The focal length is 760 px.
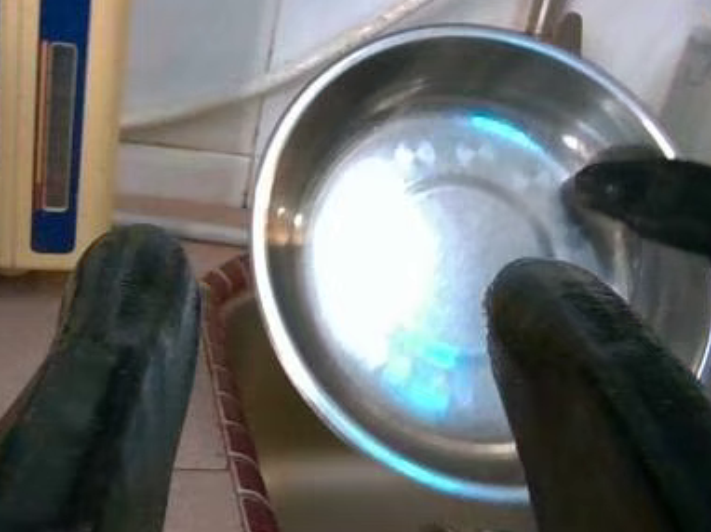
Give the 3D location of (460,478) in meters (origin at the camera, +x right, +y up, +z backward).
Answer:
(0.034, -0.069, -0.243)

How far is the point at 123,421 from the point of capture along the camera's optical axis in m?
0.063

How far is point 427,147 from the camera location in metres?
0.287

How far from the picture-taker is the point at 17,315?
31.1cm

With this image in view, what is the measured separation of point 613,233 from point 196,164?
10.94 inches

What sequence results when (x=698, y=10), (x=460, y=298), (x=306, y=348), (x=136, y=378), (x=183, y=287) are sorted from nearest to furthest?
(x=136, y=378), (x=183, y=287), (x=306, y=348), (x=460, y=298), (x=698, y=10)

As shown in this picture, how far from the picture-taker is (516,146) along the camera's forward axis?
29.3cm

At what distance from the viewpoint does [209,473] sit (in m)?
0.253

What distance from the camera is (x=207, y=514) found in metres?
0.237

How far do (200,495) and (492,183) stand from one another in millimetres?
158

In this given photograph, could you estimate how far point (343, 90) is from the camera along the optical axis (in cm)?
26.7

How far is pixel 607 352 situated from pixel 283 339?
0.179 metres

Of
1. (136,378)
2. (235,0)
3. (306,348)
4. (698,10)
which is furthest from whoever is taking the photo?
(698,10)

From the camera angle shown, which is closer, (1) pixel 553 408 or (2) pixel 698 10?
(1) pixel 553 408

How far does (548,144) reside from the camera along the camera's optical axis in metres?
0.293

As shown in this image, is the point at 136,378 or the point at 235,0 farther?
the point at 235,0

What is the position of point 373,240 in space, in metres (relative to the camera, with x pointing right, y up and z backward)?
(0.006, 0.009, -0.280)

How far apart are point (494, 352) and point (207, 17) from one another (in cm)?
39.2

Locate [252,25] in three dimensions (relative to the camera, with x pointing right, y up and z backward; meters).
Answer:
(-0.064, 0.149, -0.456)

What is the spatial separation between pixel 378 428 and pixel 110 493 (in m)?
0.199

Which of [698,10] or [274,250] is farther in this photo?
[698,10]

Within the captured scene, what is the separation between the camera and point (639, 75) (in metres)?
0.555
